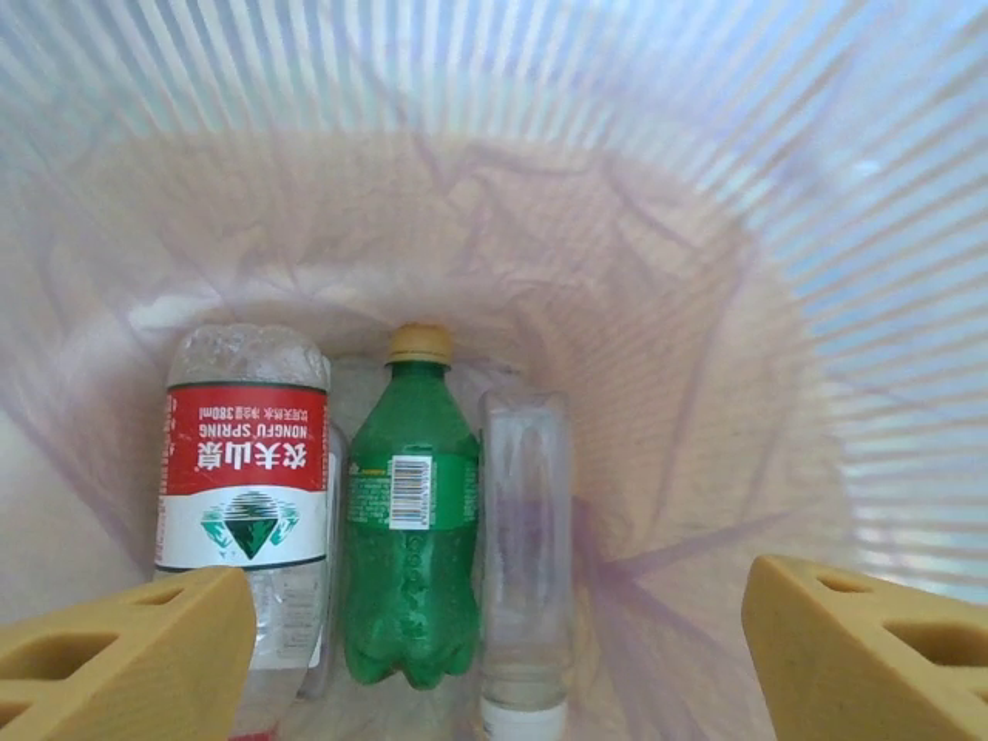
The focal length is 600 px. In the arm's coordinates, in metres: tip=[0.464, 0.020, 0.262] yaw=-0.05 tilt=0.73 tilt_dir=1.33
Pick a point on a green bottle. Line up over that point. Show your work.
Green bottle: pixel (409, 602)
Going straight down, the gripper lands at: (422, 548)
Error right in the picture ≈ -0.005 m
Error up in the picture ≈ -0.022 m
Picture right, in the arm's axes = (cos(yaw), sin(yaw)) = (cos(-0.05), sin(-0.05)) = (0.999, -0.050)
Picture up, in the arm's axes = (-sin(yaw), cos(yaw)) = (0.050, 0.999)
Move = error right * picture right + error up * picture up = -0.005 * (0.999, -0.050) + (-0.022) * (0.050, 0.999) = (-0.006, -0.022) m
New position = tip + move = (0.464, 0.020) + (-0.006, -0.022) = (0.458, -0.002) m
Length of the move = sqrt((-0.006)^2 + (-0.022)^2) = 0.023 m
Already lined up (within 0.02 m)? 0.023 >= 0.02, so no
